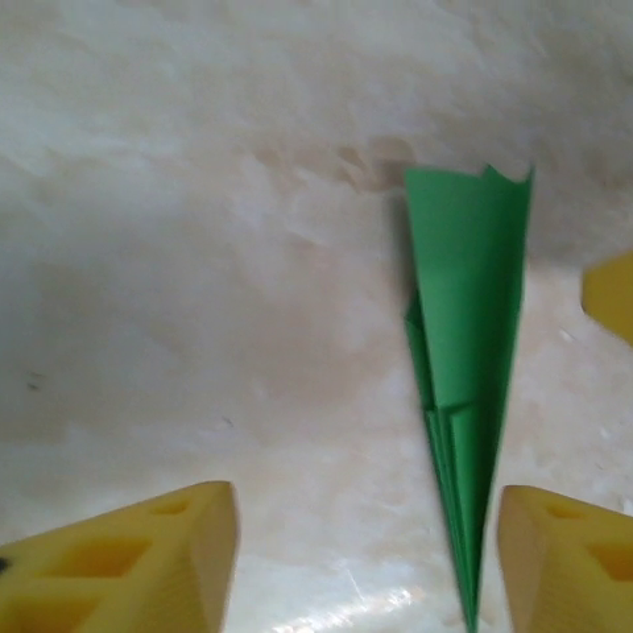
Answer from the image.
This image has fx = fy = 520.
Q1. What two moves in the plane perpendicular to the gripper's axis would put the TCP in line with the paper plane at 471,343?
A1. 0.046 meters to the right and 0.037 meters down

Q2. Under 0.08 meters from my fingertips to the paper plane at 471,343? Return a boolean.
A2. false

